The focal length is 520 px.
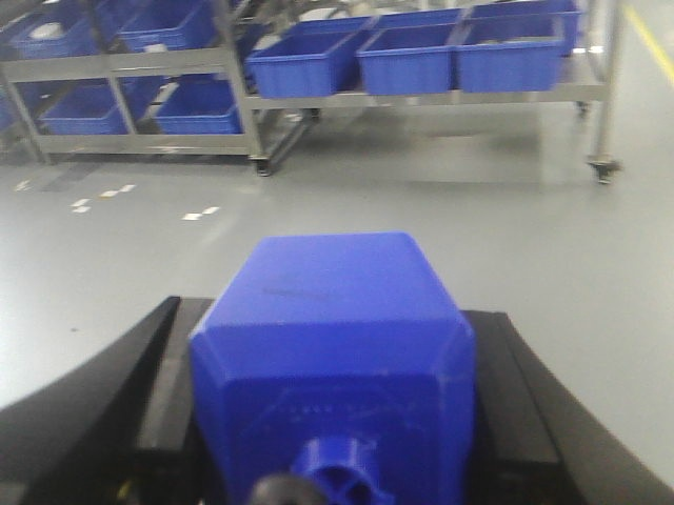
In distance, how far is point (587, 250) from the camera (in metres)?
1.632

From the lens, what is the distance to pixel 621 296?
145.4cm

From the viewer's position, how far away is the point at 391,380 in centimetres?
8.0

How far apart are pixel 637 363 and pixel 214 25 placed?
2.019 m

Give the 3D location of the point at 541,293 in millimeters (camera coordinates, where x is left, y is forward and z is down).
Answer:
(-639, 1511, 196)

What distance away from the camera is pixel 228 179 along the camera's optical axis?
7.970 ft

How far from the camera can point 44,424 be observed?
71 mm

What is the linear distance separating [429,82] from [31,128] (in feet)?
6.836

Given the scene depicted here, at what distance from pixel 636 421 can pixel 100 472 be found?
135.3 cm

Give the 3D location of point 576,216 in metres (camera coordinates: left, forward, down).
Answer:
(-0.877, 1.792, -0.034)

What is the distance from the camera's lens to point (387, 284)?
0.102 m

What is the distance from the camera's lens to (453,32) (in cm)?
203.7

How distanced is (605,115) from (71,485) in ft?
6.794

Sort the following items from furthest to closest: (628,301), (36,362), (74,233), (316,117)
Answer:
(316,117) > (74,233) > (36,362) > (628,301)

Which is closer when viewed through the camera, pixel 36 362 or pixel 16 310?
pixel 36 362

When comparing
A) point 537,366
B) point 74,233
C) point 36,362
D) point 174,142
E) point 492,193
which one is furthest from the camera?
point 174,142

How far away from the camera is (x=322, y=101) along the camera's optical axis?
6.755 feet

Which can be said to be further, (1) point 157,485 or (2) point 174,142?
(2) point 174,142

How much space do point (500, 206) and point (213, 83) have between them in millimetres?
1566

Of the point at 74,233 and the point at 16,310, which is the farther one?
the point at 74,233

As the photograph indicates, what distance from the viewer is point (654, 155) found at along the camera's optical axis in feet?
6.670

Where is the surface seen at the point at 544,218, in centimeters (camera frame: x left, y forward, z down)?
(-77.5, 180.6, -2.7)

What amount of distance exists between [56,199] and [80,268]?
70.1cm
